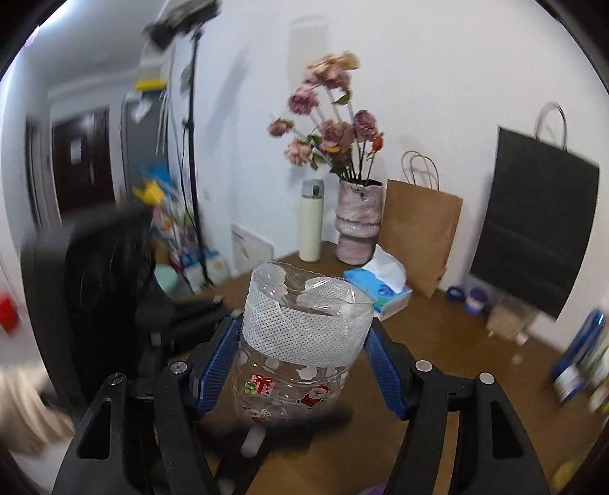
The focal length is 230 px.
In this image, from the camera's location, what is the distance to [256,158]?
1.030m

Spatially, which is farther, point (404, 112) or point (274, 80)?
point (274, 80)

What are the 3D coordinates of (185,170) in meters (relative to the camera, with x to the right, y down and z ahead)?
(-1.035, -0.790, 1.809)

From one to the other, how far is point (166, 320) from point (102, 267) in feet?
0.252

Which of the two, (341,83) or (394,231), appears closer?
(341,83)

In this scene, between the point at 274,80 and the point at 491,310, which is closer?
the point at 491,310

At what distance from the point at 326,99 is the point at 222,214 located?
106.0 cm

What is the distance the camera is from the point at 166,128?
2.011 meters

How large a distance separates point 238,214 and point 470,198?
46.09 inches

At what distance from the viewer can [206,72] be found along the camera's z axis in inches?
44.67

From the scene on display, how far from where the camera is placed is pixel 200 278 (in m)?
1.482

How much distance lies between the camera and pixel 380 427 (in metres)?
0.259

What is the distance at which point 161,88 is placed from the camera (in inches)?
69.14

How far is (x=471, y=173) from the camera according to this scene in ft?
1.410

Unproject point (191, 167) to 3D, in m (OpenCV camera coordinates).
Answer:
(-0.422, -0.351, 0.781)

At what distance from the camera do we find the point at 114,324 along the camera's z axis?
0.082 meters

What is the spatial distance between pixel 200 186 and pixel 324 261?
4.542ft

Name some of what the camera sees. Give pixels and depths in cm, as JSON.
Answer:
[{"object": "cup", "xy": [305, 343], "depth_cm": 9.1}]
